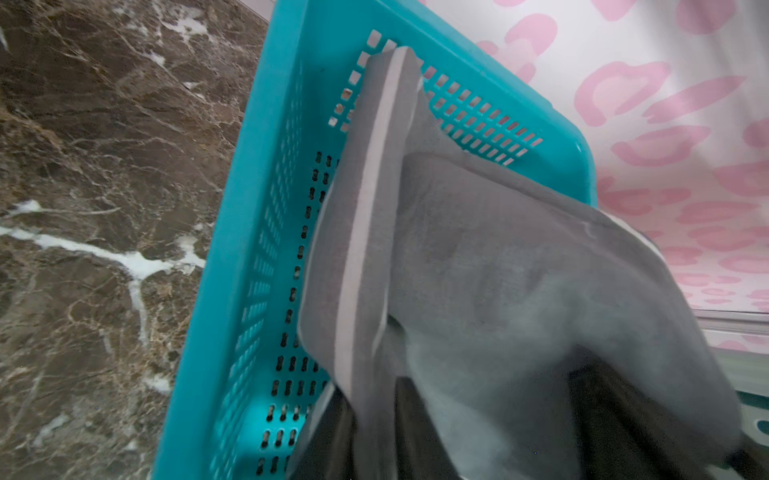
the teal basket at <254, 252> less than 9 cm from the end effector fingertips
Yes.
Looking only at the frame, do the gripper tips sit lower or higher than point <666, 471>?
Higher.
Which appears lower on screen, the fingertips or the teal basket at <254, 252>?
The fingertips.
